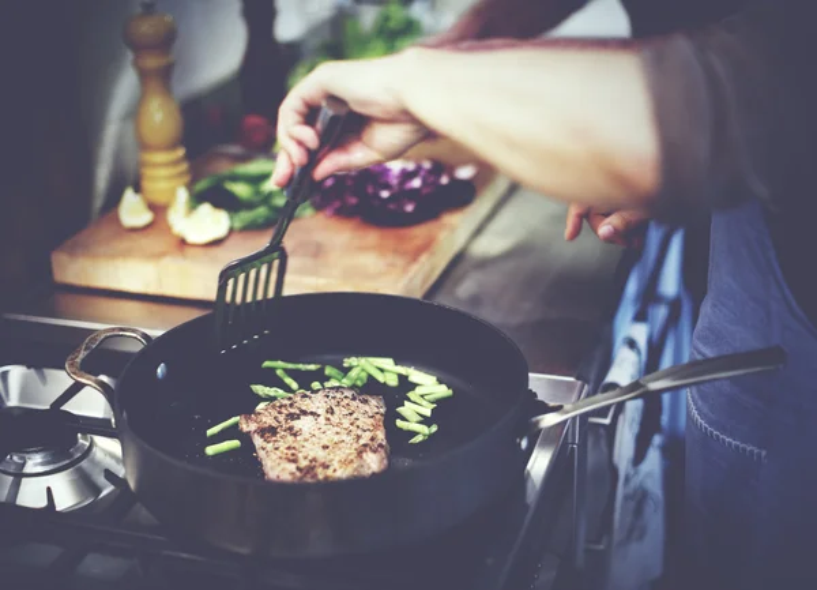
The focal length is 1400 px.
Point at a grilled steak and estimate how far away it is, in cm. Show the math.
Location: (319, 436)
Endpoints: (243, 431), (384, 433)
Apparent span = sqrt((384 - 243)**2 + (433 - 431)**2) = 141 px
Physical span ~ 10.2 cm
Distance from the camera = focal length * physical span / apparent span = 1400 * 10.2 / 141 = 101.3 cm
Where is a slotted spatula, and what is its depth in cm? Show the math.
Location: (270, 260)
Endpoints: (221, 348), (341, 100)
Apparent span = sqrt((341 - 221)**2 + (348 - 100)**2) = 276 px
Physical span ~ 21.1 cm
Distance from the camera = focal length * physical span / apparent span = 1400 * 21.1 / 276 = 107.0 cm
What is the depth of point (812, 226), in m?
0.99
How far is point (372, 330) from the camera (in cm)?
115.5
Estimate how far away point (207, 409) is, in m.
1.07
